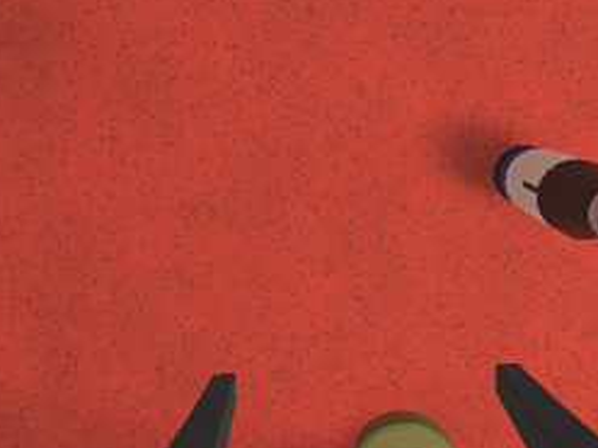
Find the distance between the bottle at (575, 197) and the camera.
Answer:
around 28.3 centimetres
How much distance separates the camera from point (441, 374)?
Answer:
around 44.4 centimetres
Depth of point (361, 335) from the viewer?
Answer:
around 43.9 centimetres
What is the true 3D distance from the bottle at (575, 197) to point (441, 374)?
Answer:
around 21.8 centimetres
Please report the distance between the lens and point (575, 141).
Answer:
around 38.3 centimetres
